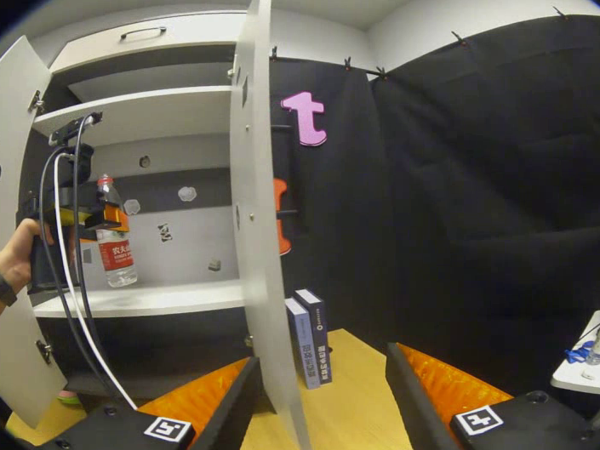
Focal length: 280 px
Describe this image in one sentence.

A wide-angle gripper-camera view of an open white cabinet where a hand-held gripper on the left is at a plastic bottle on a shelf, with two books standing beside the cabinet door and black cloth hung behind.

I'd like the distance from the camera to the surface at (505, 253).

Approx. 0.781 meters

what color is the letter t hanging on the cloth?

Pink

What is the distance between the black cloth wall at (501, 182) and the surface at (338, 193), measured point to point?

Approx. 0.688 meters

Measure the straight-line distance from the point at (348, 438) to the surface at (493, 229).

Approx. 0.915 meters

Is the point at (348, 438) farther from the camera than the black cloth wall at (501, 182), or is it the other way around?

The black cloth wall

